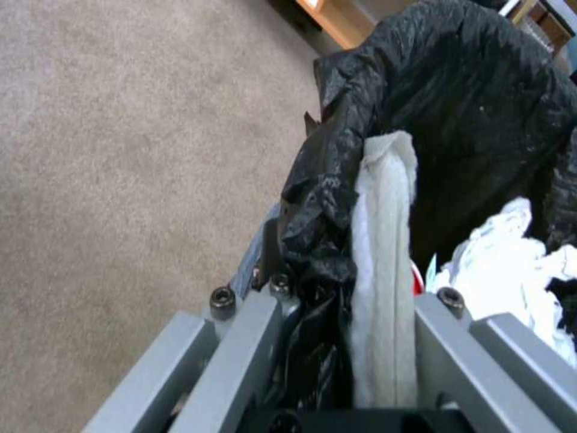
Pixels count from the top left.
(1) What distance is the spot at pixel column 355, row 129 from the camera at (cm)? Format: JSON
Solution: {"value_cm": 10.8}
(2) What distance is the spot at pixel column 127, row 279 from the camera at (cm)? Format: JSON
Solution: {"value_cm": 45.9}
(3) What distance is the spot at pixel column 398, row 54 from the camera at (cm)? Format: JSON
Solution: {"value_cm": 12.9}
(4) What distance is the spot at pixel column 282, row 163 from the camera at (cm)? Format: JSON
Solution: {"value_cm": 74.6}
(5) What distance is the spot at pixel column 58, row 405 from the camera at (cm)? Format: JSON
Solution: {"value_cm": 36.2}
